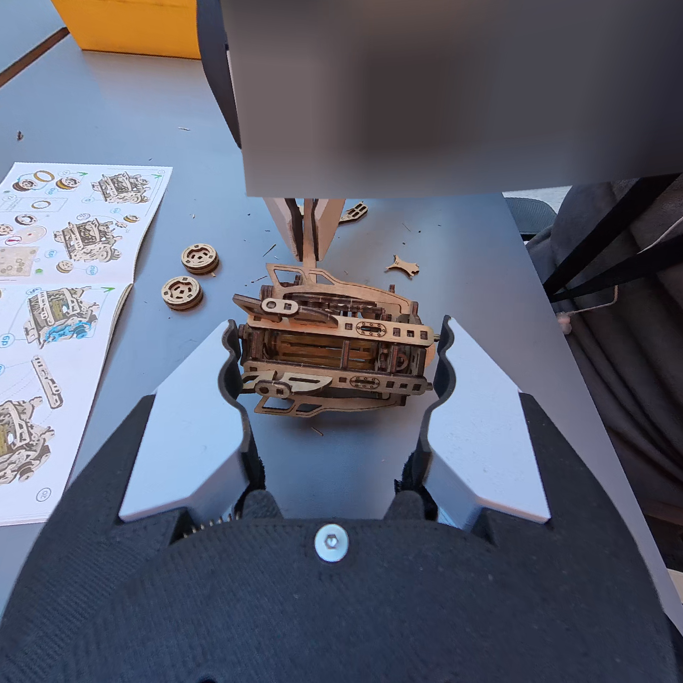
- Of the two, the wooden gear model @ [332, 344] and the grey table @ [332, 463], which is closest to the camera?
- the wooden gear model
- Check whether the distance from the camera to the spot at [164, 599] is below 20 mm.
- no
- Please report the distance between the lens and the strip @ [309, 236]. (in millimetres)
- 175 mm
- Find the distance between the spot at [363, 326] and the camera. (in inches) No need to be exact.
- 5 in
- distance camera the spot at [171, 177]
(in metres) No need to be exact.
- 0.28 m
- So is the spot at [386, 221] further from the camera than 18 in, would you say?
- no
